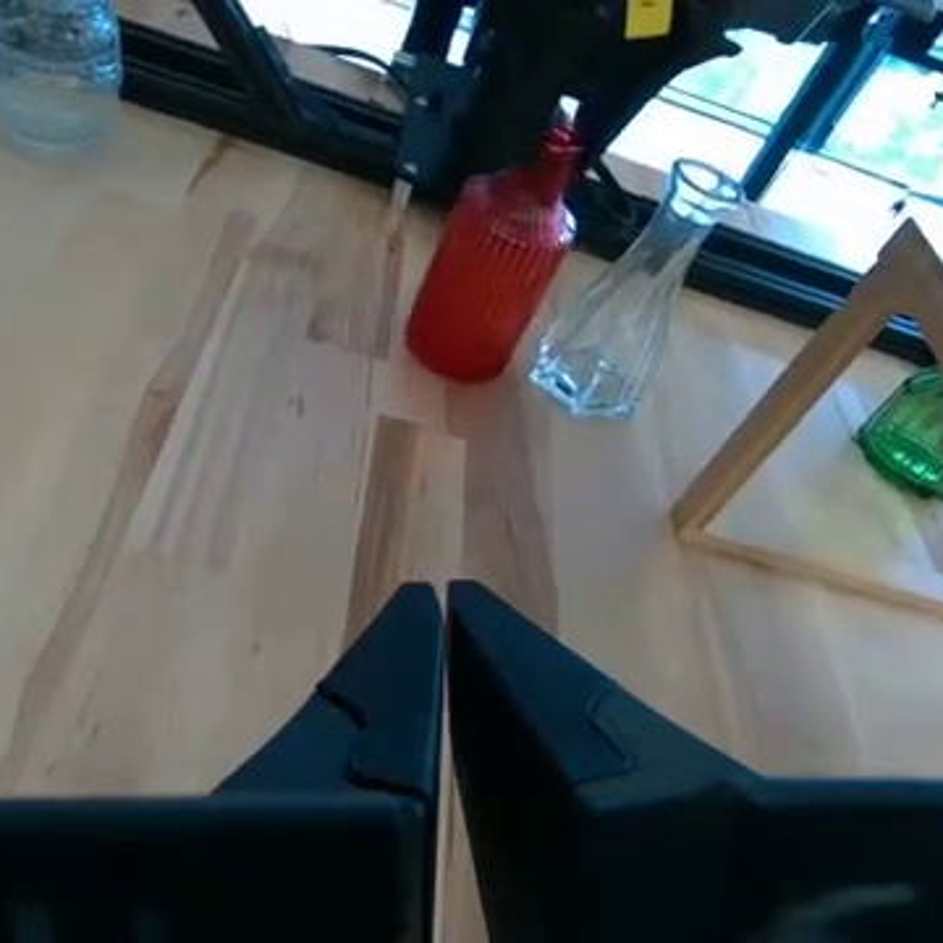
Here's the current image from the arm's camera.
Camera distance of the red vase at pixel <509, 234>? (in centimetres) The red vase at pixel <509, 234> sits about 40.0 centimetres away.
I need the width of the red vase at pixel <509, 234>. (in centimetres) Approximately 5.8 centimetres.
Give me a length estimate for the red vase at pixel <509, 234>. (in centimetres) I'd put the red vase at pixel <509, 234> at 13.2 centimetres.
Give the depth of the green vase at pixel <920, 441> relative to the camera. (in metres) The green vase at pixel <920, 441> sits about 0.490 metres away.
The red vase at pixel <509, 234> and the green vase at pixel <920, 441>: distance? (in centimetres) Looks like 28.7 centimetres.
